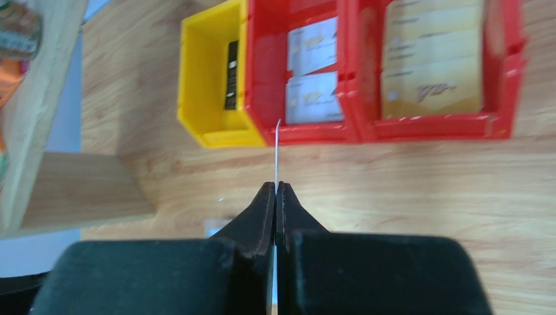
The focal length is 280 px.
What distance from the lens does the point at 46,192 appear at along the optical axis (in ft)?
1.455

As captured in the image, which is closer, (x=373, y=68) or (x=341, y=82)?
(x=341, y=82)

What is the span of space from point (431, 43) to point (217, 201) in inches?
13.79

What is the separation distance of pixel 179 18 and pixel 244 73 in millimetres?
300

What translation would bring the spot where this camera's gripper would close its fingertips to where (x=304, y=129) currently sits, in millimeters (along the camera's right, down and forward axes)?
(39, -47, 164)

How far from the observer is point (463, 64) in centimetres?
26.0

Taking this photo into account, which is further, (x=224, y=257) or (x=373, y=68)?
(x=373, y=68)

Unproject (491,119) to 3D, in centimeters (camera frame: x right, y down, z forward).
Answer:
(16.7, -2.8, 21.5)

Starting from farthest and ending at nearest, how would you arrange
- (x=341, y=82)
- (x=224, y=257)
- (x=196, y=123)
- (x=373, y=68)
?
1. (x=196, y=123)
2. (x=373, y=68)
3. (x=341, y=82)
4. (x=224, y=257)

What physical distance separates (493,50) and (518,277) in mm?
190

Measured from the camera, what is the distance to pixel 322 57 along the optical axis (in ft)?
1.138

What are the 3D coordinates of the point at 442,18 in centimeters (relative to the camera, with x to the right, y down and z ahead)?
(16.4, -13.4, 27.2)

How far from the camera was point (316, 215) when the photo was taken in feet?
1.138

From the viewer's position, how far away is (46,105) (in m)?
0.313

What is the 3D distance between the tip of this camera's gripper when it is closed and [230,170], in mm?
290

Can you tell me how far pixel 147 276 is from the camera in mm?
31

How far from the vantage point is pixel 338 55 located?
0.836 ft

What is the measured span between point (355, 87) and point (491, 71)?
0.108 meters

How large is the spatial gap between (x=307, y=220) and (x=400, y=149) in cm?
23.8

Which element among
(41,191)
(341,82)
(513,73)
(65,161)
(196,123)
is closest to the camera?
(513,73)

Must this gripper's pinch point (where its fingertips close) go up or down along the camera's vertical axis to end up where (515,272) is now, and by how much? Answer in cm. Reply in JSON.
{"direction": "down", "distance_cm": 8.2}

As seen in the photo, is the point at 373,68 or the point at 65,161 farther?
the point at 65,161

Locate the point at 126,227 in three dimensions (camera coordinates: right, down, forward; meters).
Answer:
(-0.315, 0.151, 0.593)

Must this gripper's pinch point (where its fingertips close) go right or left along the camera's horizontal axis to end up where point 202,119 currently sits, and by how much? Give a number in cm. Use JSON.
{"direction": "left", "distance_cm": 10.1}

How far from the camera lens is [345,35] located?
25.2 cm

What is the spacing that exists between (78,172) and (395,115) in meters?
0.547

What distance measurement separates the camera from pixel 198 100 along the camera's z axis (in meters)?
0.407
